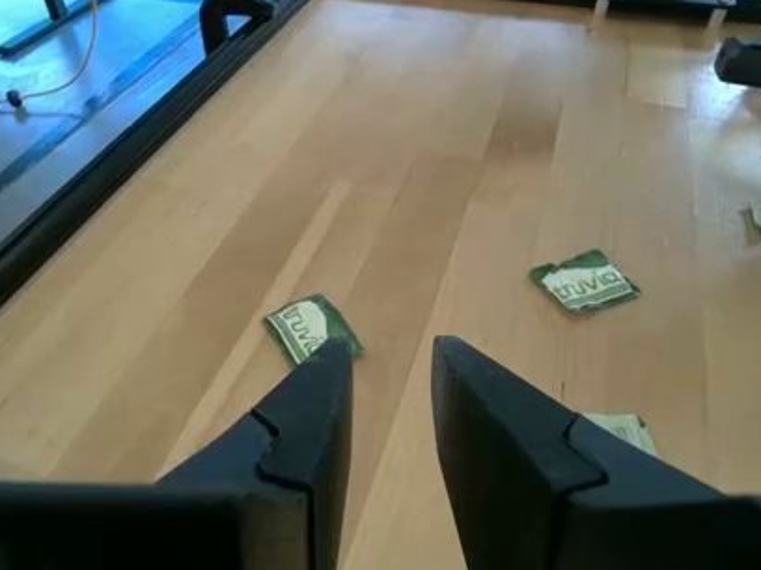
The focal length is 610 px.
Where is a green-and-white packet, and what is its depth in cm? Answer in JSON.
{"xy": [586, 284], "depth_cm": 34.5}
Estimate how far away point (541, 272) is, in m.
0.35
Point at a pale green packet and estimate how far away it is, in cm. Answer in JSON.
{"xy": [308, 321], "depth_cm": 33.4}
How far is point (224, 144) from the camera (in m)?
0.48
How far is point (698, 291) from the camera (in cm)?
34.0
